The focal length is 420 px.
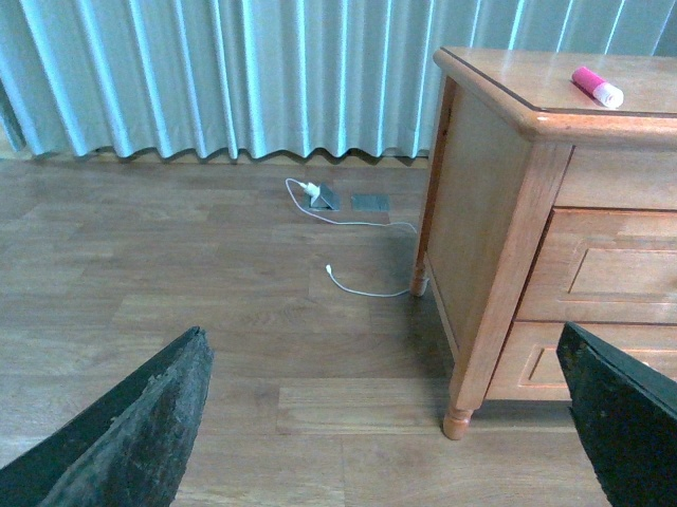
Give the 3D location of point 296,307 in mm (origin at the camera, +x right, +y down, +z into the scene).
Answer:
(-93, 108, 948)

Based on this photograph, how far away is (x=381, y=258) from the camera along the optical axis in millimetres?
1132

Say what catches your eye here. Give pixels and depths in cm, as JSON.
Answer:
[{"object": "drawer", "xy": [624, 265], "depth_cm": 46.8}]

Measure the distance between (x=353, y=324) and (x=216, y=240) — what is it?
1.647 feet

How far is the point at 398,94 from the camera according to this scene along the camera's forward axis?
1.576 meters

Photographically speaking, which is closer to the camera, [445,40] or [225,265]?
[225,265]

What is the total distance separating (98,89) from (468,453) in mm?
1623

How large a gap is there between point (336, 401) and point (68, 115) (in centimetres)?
148.7

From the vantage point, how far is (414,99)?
5.189 feet

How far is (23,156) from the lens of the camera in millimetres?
1632

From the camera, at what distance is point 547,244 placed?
450mm

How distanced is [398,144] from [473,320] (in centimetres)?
128.4

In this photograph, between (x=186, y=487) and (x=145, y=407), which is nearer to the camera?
(x=145, y=407)

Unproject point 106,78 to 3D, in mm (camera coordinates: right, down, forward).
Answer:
(-812, -635, 1463)

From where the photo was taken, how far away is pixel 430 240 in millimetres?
873

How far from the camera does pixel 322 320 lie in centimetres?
91.7

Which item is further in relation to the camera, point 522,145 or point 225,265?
point 225,265

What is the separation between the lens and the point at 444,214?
739mm
